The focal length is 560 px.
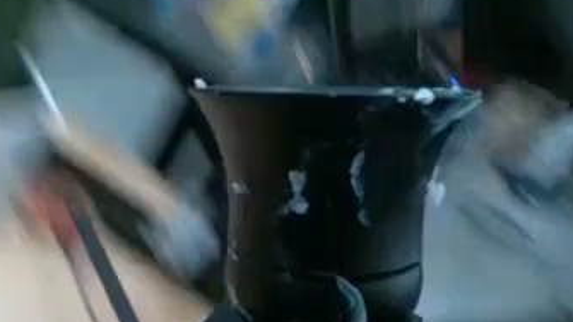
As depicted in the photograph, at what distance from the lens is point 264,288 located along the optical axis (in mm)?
76

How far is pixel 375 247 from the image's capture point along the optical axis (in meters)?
0.074

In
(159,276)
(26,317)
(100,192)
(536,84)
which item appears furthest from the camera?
(100,192)

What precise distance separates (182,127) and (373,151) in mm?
892

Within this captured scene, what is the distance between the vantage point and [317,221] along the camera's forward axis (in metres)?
0.073

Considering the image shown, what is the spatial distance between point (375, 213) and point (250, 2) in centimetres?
97.6

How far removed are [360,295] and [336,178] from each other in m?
0.016

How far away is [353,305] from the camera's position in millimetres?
74

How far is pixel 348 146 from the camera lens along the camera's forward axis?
70mm

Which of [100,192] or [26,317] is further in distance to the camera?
[100,192]

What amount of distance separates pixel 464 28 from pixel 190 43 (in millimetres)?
808

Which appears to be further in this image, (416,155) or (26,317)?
(26,317)

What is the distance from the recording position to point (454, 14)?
0.679ft

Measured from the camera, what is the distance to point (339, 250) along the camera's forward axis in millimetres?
73

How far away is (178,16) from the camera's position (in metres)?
1.031

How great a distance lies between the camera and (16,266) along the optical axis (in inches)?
12.22

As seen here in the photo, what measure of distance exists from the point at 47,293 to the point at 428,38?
24.4cm

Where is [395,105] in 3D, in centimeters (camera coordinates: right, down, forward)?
(1.3, -0.7, 6.9)

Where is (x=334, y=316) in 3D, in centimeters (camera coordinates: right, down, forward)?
(0.6, 2.1, 7.4)

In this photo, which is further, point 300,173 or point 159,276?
point 159,276

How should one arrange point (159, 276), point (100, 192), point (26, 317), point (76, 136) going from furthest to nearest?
1. point (76, 136)
2. point (100, 192)
3. point (159, 276)
4. point (26, 317)

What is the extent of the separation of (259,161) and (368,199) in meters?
0.015

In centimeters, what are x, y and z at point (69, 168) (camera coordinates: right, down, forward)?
(-27.7, 1.0, 68.1)
